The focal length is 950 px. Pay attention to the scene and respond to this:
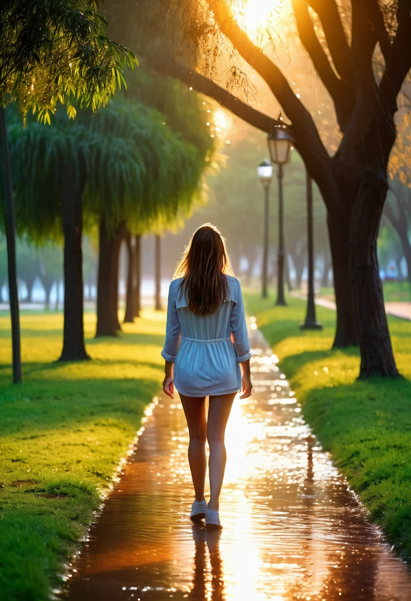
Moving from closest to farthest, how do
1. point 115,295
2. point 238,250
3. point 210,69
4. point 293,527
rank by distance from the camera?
point 293,527 → point 210,69 → point 115,295 → point 238,250

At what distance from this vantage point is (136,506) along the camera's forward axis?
6.88 m

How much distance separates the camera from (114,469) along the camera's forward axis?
27.0 ft

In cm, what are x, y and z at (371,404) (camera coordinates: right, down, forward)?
(196, 123, 1115)

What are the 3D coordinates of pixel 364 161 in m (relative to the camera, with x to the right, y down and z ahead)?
(2.19, -1.91, 13.01)

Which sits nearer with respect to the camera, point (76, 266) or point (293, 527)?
point (293, 527)

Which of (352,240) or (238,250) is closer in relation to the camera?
(352,240)

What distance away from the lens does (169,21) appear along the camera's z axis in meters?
9.05

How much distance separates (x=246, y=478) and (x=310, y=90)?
18170mm

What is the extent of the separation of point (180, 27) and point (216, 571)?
5854mm

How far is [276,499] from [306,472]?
1145 mm

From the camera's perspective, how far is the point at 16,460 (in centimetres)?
832

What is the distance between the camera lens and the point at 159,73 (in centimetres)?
1498

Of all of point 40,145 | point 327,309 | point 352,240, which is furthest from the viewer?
point 327,309

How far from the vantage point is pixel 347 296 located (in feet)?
56.9

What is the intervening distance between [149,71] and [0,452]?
1075 cm

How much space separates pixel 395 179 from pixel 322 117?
64.8 feet

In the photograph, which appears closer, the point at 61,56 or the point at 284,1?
the point at 61,56

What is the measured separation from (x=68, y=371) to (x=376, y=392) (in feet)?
21.1

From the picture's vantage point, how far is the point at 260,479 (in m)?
7.85

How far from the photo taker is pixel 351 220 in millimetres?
13609

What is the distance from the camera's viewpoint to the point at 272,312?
35969 mm

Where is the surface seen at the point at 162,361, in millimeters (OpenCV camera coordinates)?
(-890, 1261, 19703)
